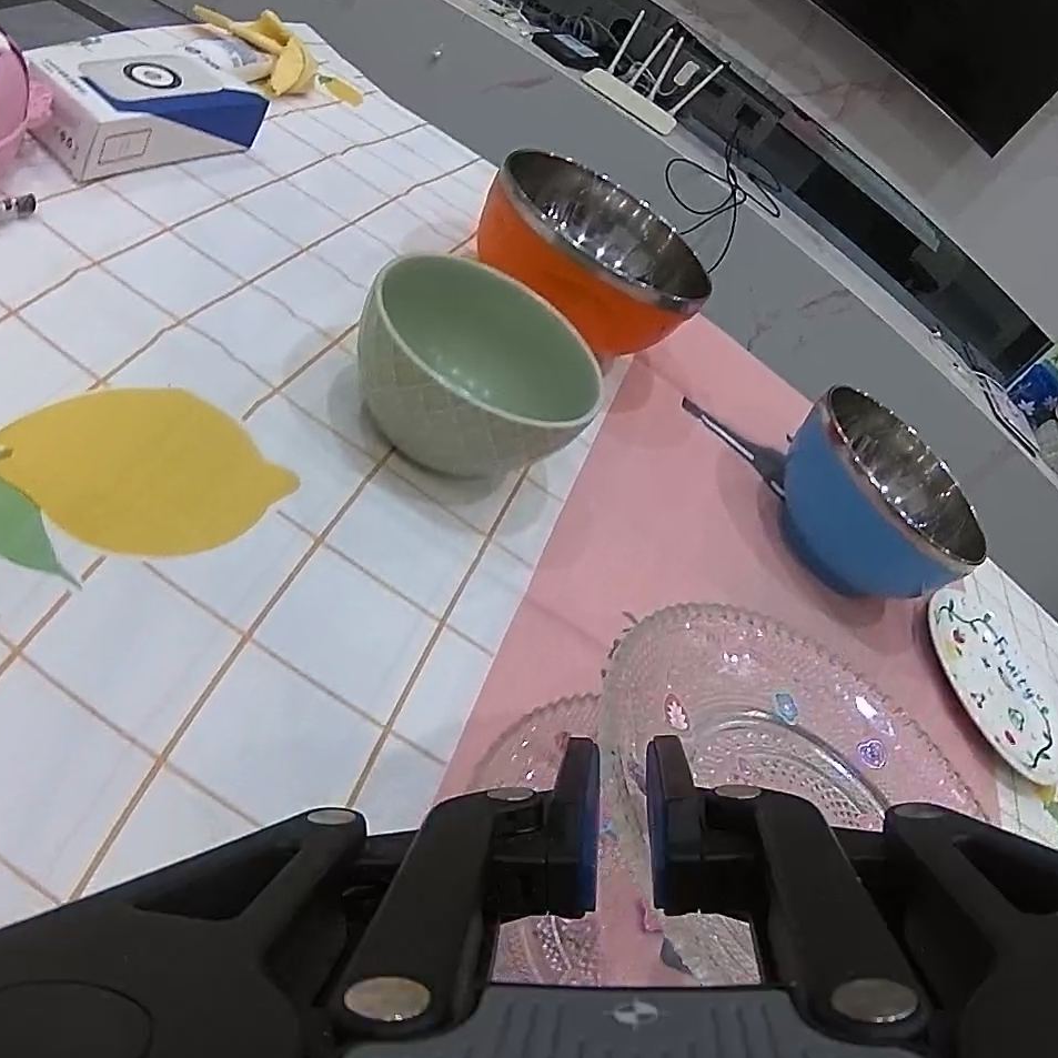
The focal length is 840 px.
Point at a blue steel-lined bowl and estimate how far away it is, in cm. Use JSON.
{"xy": [879, 517], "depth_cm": 38.6}
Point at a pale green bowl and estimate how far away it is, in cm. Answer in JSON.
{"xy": [435, 382], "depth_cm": 25.5}
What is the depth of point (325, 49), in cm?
53.7
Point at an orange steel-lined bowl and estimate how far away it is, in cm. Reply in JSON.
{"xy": [614, 308], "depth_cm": 36.8}
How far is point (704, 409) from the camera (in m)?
0.483
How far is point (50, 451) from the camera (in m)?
0.205
